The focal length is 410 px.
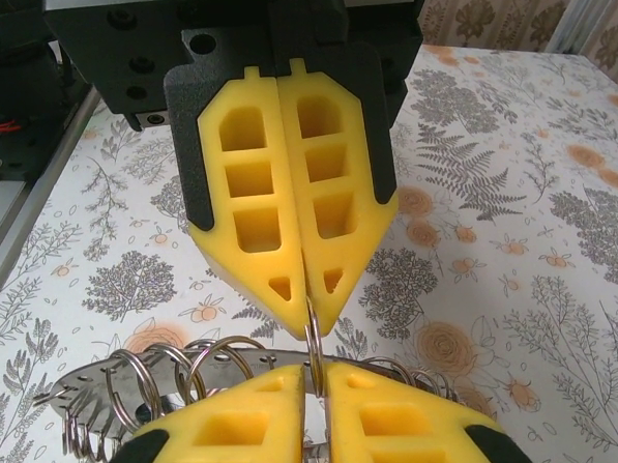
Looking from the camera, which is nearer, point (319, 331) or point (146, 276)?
point (319, 331)

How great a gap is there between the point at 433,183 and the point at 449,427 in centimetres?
35.9

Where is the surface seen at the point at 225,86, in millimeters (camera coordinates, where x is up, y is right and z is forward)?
(34, -20, 94)

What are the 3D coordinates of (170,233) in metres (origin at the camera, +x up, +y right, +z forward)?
(-0.002, -0.112, 0.326)

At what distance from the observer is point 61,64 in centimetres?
43.9

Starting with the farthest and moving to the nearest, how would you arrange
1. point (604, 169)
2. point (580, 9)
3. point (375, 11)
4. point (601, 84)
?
point (580, 9)
point (601, 84)
point (604, 169)
point (375, 11)

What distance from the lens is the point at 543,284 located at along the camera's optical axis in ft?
1.06

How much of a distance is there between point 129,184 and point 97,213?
0.04 m

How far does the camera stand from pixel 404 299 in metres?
0.30

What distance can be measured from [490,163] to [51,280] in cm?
41.9

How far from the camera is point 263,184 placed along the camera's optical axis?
0.10 meters

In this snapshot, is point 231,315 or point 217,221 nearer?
point 217,221

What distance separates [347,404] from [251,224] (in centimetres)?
4.7

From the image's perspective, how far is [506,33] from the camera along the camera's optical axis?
70.6 cm

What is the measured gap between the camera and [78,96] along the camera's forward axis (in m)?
0.43

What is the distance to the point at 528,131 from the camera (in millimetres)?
481

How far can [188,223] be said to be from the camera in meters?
0.09
